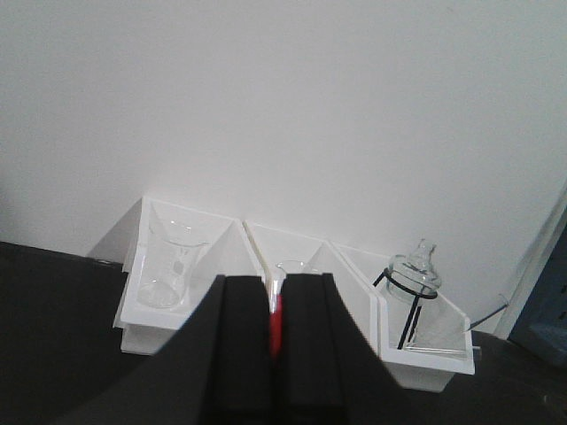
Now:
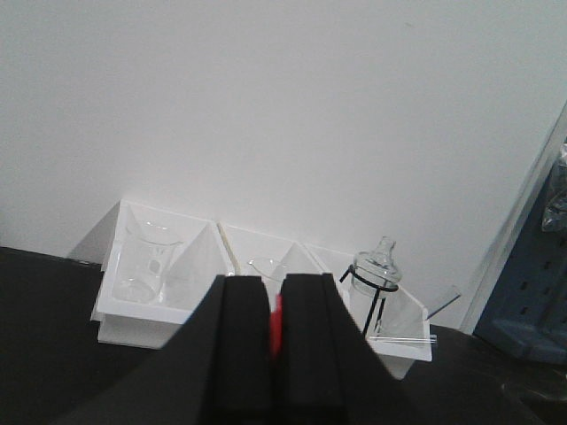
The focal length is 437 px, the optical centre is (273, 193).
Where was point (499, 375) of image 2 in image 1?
[538, 385]
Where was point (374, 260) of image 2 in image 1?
[411, 265]
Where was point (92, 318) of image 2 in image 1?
[115, 325]
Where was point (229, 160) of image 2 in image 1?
[257, 155]
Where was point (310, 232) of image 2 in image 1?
[340, 231]
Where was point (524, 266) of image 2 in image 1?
[566, 269]
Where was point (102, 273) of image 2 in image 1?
[124, 274]
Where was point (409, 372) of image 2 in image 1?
[448, 385]
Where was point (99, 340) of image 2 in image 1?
[122, 350]
